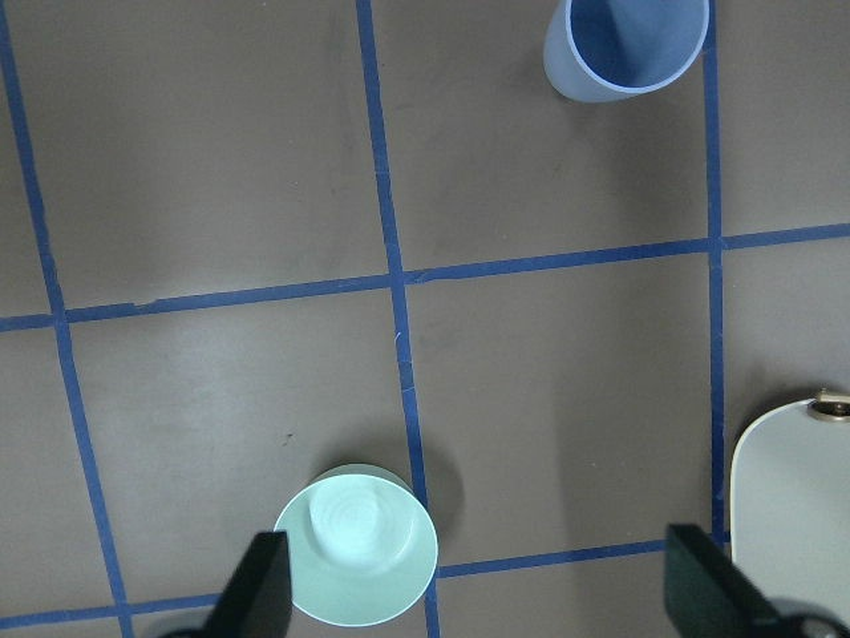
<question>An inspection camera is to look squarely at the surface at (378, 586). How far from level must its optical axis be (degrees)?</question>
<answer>about 18°</answer>
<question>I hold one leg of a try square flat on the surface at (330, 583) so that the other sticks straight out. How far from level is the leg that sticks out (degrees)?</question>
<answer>about 25°</answer>
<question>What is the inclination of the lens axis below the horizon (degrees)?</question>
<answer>about 79°</answer>
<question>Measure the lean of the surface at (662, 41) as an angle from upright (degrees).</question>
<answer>about 4°</answer>
